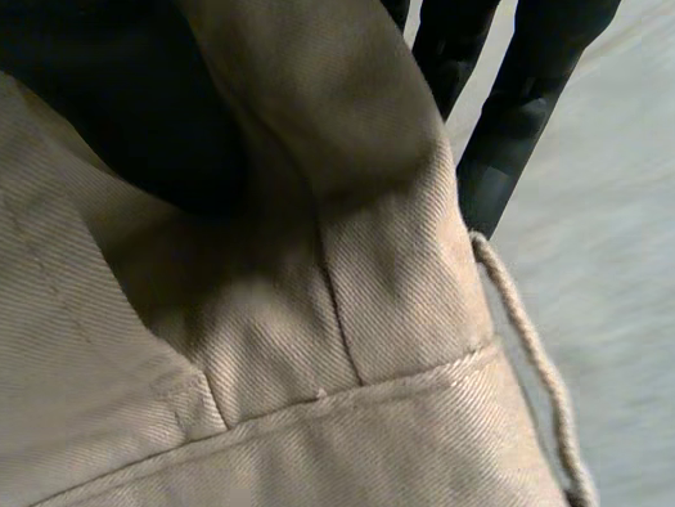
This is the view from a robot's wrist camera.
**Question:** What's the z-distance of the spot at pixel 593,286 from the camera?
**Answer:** About 622 millimeters

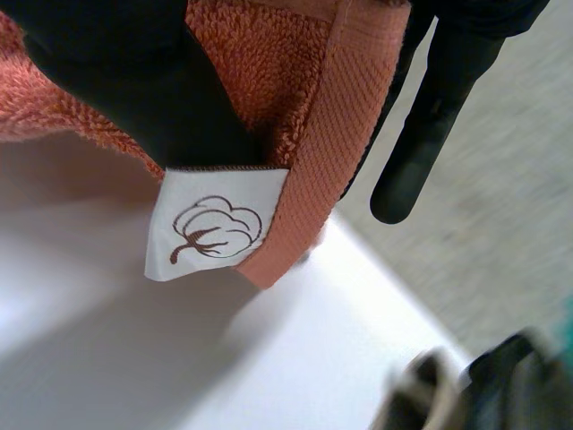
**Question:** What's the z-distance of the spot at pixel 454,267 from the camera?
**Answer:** About 526 millimeters

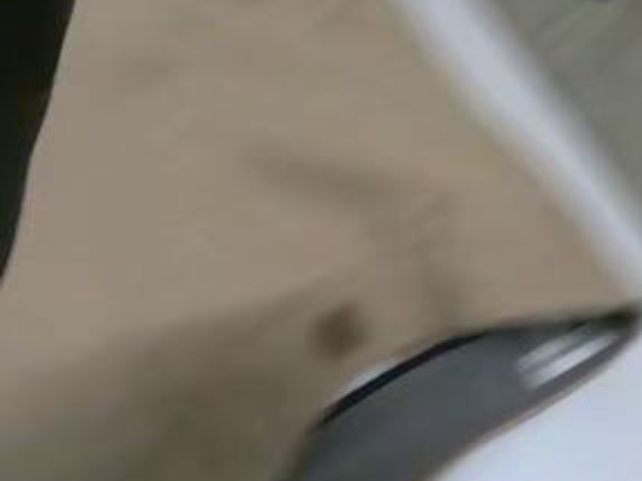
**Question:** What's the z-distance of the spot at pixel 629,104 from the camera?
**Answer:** About 654 millimeters

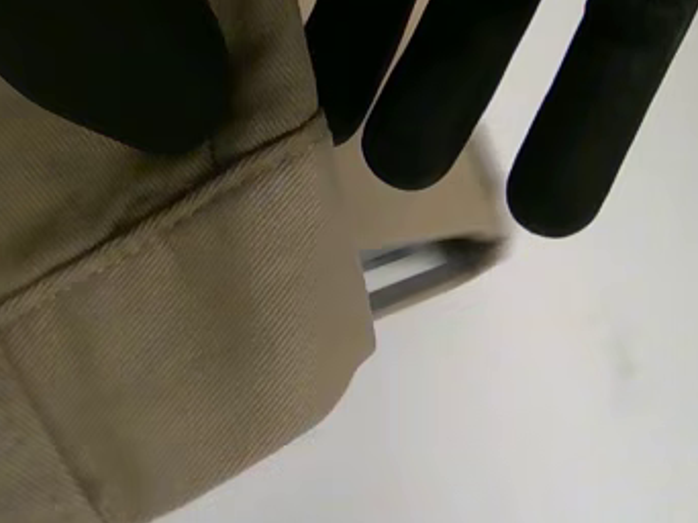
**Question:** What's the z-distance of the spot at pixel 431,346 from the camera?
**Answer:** About 298 millimeters

